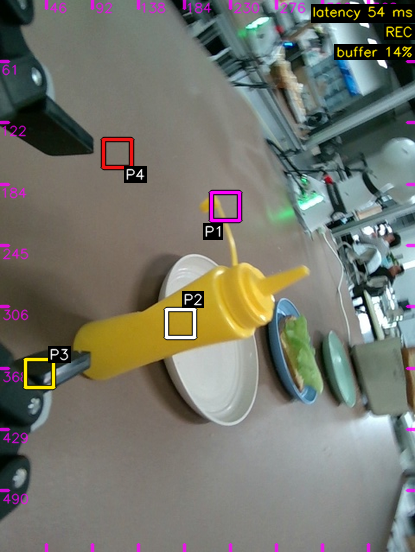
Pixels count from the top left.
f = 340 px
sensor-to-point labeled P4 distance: 14.8 in
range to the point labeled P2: 7.7 in
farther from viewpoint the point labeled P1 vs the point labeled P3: the point labeled P1
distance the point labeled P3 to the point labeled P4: 12.5 in
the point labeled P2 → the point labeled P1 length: 17.5 in
